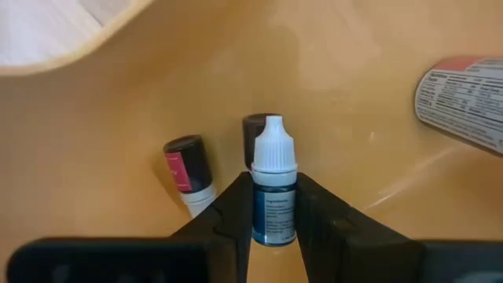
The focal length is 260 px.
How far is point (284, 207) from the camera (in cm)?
9.1
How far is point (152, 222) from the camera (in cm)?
15.0
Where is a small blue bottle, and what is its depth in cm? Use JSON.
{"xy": [274, 192], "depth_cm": 9.1}
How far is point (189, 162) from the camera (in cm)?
11.9
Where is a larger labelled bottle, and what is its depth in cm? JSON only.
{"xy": [463, 97], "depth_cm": 9.6}
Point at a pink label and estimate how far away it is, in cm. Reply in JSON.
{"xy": [178, 170], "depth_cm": 12.0}
